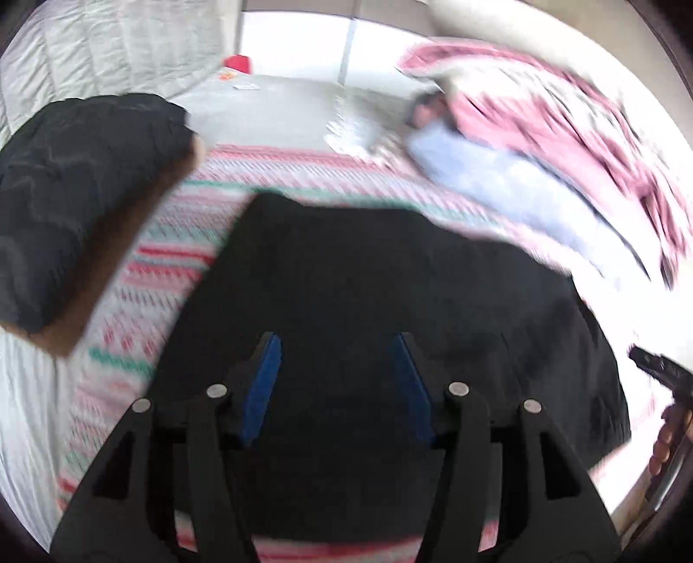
Q: What's the z-distance of point (263, 131) from the camera, in inches? No need to be exact.
A: about 21 inches
Q: Looking at this photo, what's the depth of point (455, 278), in inches? No need to be exact.
A: about 11 inches
Q: Point (212, 279) to point (472, 284), how far, in inches? No need to be exact.
A: about 11 inches
Q: Is it point (212, 279) or point (294, 405) that's farther from the camera?
A: point (212, 279)
Q: Which one is closer up, point (410, 461) or point (254, 289)?
A: point (410, 461)
Q: Please give distance of point (455, 278) from point (263, 131). Answer in inches. No need to be exact.
A: about 20 inches
Q: need distance point (254, 289) to point (410, 461)
Answer in inches. No need to be exact.
A: about 8 inches
